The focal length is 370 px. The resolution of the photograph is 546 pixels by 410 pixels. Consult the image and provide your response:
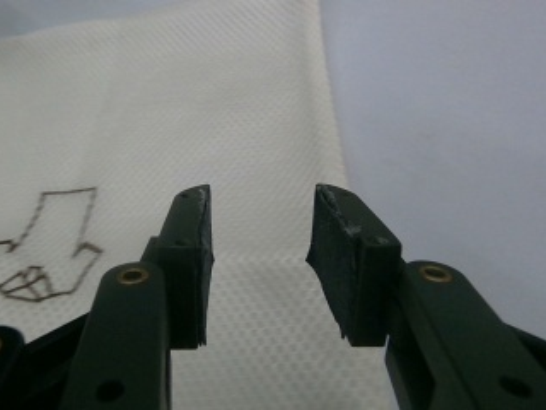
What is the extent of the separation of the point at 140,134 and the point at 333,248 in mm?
167

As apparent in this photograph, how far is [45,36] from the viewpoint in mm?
292

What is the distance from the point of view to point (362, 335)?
0.269 ft

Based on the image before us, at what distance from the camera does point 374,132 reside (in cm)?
20.4

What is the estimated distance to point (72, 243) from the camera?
0.185 metres

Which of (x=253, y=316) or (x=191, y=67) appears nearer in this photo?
(x=253, y=316)

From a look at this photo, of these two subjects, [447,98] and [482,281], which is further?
[447,98]

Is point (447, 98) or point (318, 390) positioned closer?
point (318, 390)

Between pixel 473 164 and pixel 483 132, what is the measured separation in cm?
2.2

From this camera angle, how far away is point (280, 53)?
0.241 m

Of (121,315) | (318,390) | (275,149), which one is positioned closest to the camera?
(121,315)

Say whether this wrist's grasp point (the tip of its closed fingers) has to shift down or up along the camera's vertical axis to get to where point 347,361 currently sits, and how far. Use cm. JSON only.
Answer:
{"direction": "down", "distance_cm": 5.4}

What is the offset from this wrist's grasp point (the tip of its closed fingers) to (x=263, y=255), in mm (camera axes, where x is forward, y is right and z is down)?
(59, -4, 17)

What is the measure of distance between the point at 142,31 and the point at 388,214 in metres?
0.227

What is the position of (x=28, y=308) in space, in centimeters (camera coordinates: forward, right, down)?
(16.9, -11.8, 5.0)

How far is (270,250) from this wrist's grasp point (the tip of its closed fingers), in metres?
0.062

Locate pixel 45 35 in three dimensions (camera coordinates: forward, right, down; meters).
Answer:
(0.293, -0.190, -0.142)

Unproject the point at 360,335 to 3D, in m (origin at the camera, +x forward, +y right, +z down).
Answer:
(0.082, 0.019, 0.028)

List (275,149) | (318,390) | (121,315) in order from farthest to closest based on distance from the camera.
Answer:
(275,149) → (318,390) → (121,315)

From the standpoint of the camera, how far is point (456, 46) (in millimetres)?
230

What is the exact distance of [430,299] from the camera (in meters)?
0.068

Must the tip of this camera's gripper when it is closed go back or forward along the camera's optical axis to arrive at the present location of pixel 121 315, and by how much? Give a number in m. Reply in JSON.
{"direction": "back", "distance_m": 0.053}

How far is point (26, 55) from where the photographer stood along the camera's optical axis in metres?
0.280

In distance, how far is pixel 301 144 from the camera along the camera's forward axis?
0.660 feet

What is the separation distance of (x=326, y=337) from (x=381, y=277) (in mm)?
82

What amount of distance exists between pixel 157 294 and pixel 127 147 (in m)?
0.171

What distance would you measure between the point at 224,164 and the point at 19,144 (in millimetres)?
142
